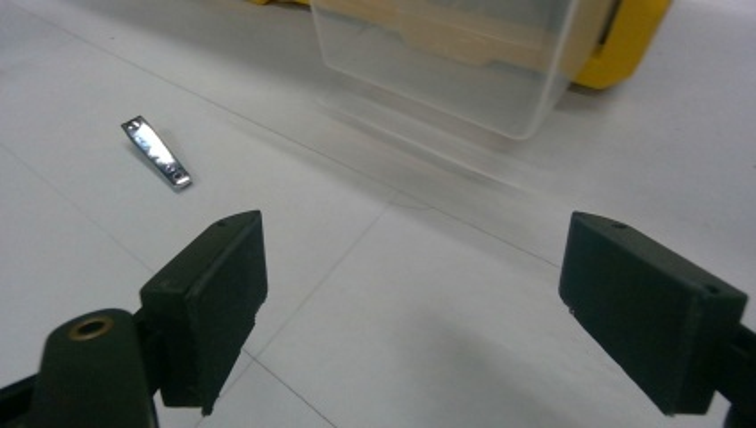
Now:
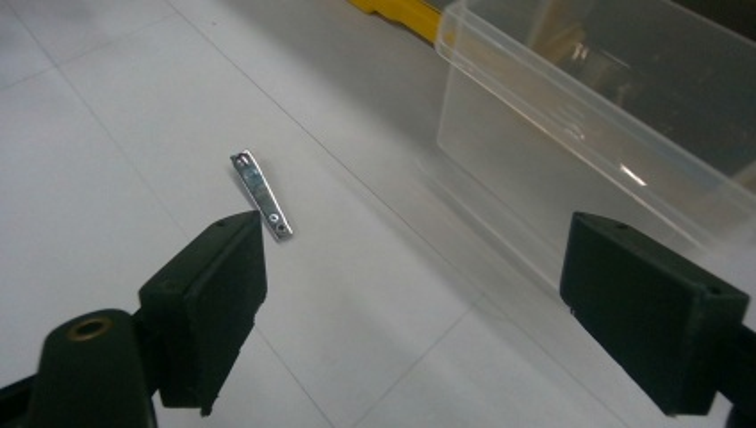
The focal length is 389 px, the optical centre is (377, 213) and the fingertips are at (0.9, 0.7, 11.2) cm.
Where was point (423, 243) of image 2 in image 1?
[332, 163]
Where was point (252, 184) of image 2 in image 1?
[145, 145]
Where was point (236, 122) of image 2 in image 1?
[134, 105]
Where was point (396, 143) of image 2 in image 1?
[296, 91]
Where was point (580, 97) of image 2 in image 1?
out of view
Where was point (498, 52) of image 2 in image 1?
out of view
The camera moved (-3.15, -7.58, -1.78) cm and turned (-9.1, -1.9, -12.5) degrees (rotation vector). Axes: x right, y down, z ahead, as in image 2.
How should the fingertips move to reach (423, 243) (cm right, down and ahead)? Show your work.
Match in image 1: (332, 163)
Lens distortion: small
Corrected for the turn = (332, 163) rotated by (9.1, 1.9, 12.5) degrees = (363, 91)
Parallax in y = 91 − 243 = -152 px
Pixels from centre = 91 − 213 = -122 px
Depth = (focal length × move down − pixels from centre × move ahead) ÷ parallax = (389 × (-7.58) − (-122) × (-1.78)) ÷ (-152) = (-2948.62 − 217.16) ÷ (-152) = -3165.78 ÷ (-152) = 20.8 cm
Right of the camera = (x − centre x) × depth ÷ focal length = (423 − 377) × 20.8 ÷ 389 = 2.5 cm
Down from the camera = (y − centre y) × depth ÷ focal length = (243 − 213) × 20.8 ÷ 389 = 1.6 cm
From the fingertips = (right, down, depth) − fingertips = (2.5, 1.6, 20.8) − (0.9, 0.7, 11.2) = (1.6, 0.9, 9.6) cm
If I closed now, would that point be between the fingertips? no
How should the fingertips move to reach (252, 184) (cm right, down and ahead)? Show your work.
Match in image 1: (145, 145)
Lens distortion: small
Corrected for the turn = (145, 145) rotated by (9.1, 1.9, 12.5) degrees = (178, 31)
Parallax in y = 31 − 184 = -153 px
Pixels from centre = 31 − 213 = -182 px
Depth = (focal length × move down − pixels from centre × move ahead) ÷ parallax = (389 × (-7.58) − (-182) × (-1.78)) ÷ (-153) = (-2948.62 − 323.96) ÷ (-153) = -3272.58 ÷ (-153) = 21.4 cm
Right of the camera = (x − centre x) × depth ÷ focal length = (252 − 377) × 21.4 ÷ 389 = -6.9 cm
Down from the camera = (y − centre y) × depth ÷ focal length = (184 − 213) × 21.4 ÷ 389 = -1.6 cm
From the fingertips = (right, down, depth) − fingertips = (-6.9, -1.6, 21.4) − (0.9, 0.7, 11.2) = (-7.8, -2.3, 10.2) cm
If I closed now, would that point be between the fingertips? no
